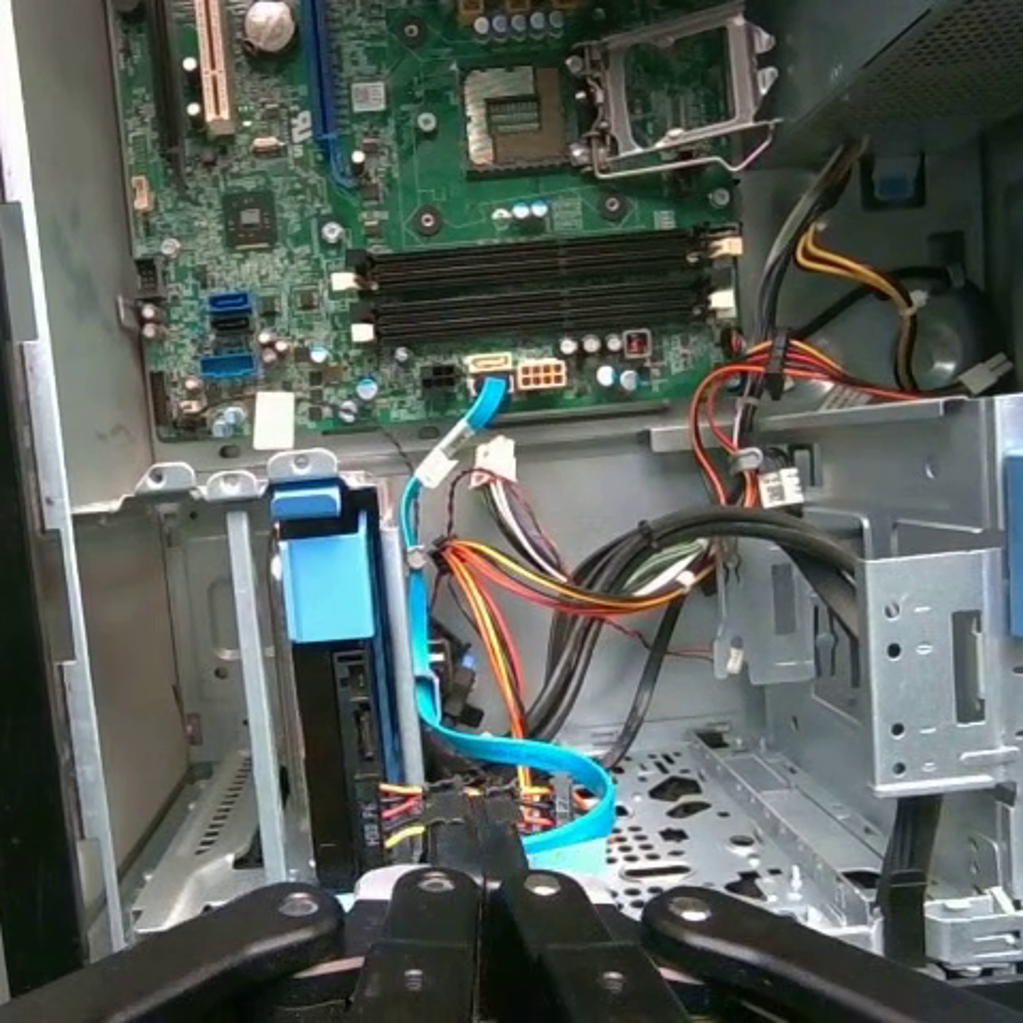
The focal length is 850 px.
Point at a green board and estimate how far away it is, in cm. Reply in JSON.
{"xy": [241, 224], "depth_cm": 34.4}
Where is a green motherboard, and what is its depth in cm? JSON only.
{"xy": [369, 212], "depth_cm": 34.5}
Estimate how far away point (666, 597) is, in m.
0.307
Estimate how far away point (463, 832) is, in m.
0.152
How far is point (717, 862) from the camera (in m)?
0.269
